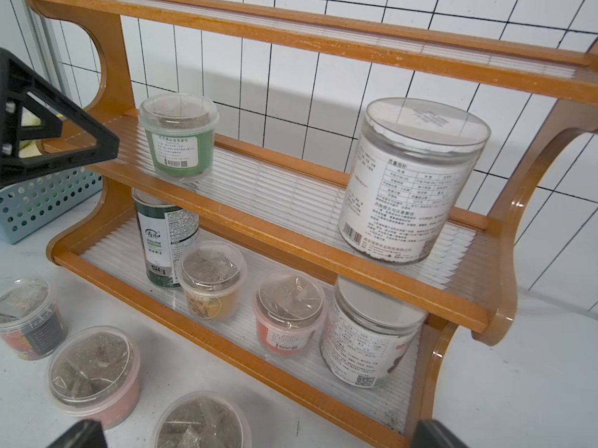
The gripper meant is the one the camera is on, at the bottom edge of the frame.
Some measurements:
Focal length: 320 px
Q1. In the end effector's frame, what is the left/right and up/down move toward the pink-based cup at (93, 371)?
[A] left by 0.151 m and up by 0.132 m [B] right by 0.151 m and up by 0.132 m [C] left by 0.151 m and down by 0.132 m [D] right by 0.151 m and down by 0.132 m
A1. C

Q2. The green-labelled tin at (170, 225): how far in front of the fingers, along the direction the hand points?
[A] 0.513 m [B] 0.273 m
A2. B

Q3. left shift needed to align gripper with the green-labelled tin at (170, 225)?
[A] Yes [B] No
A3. A

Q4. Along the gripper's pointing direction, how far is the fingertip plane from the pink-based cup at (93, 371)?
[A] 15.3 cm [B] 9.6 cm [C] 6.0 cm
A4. A

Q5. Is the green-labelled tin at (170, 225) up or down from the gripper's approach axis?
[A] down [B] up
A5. A

